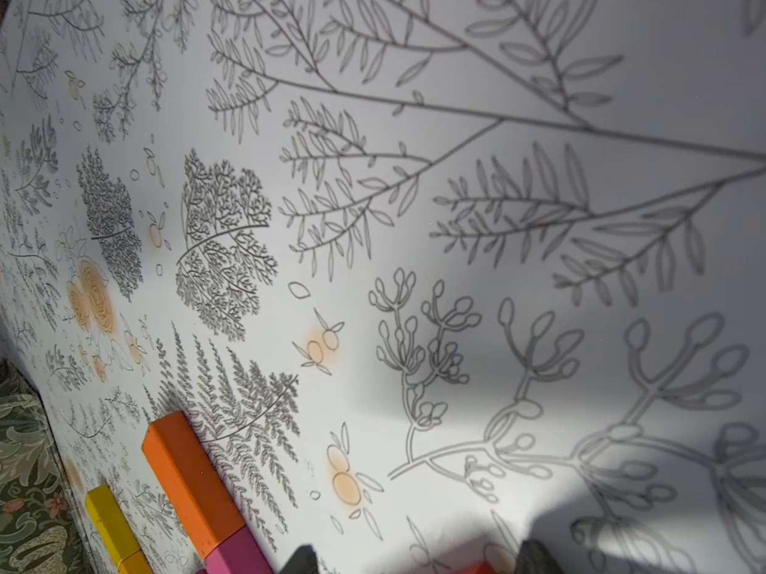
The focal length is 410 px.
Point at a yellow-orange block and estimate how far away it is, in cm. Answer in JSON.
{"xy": [104, 509], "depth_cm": 32.9}
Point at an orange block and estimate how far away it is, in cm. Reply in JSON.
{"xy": [210, 517], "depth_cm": 18.1}
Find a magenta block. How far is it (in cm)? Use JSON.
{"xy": [239, 568], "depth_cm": 17.6}
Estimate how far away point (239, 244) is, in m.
0.135
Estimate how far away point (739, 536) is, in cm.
7.0
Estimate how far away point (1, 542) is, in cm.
41.8
